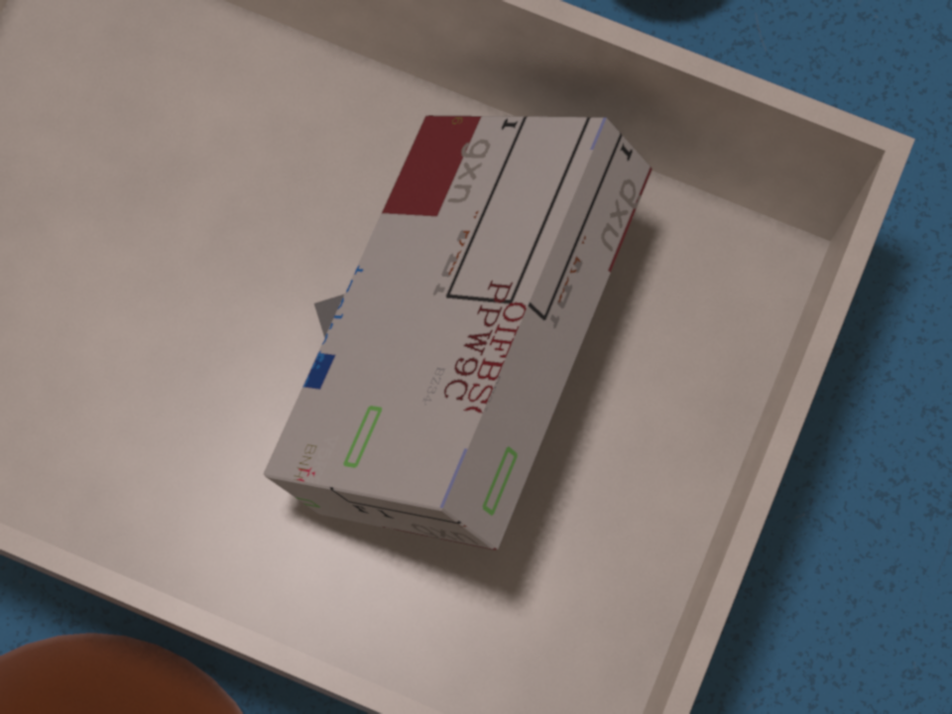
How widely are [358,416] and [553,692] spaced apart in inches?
5.59

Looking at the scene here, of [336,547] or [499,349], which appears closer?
[499,349]

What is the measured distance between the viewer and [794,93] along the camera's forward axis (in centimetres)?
70.3

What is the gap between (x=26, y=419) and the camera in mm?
798

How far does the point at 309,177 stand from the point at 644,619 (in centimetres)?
23.0

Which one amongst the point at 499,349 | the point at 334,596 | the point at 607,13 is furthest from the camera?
the point at 607,13

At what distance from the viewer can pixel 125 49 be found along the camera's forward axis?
833 mm

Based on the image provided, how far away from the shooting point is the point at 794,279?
809 millimetres

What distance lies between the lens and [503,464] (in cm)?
70.0

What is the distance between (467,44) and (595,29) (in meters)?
0.07

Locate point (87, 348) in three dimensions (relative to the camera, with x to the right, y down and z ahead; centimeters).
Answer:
(-16.0, -0.3, 80.5)

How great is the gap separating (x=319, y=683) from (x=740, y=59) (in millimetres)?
338

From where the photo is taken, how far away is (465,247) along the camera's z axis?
2.413 ft

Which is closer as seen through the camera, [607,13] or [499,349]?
[499,349]

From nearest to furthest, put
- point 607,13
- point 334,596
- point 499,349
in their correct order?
point 499,349, point 334,596, point 607,13

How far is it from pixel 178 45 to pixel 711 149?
0.772ft

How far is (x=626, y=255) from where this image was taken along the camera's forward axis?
81.1 cm

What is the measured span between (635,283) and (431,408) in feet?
0.46

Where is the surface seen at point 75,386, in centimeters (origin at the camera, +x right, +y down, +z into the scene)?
(-16.4, 1.2, 80.1)

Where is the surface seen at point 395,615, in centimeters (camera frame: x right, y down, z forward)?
(-3.2, 10.3, 78.0)

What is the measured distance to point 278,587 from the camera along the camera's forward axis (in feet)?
2.57

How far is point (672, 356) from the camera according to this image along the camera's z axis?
80.2 centimetres
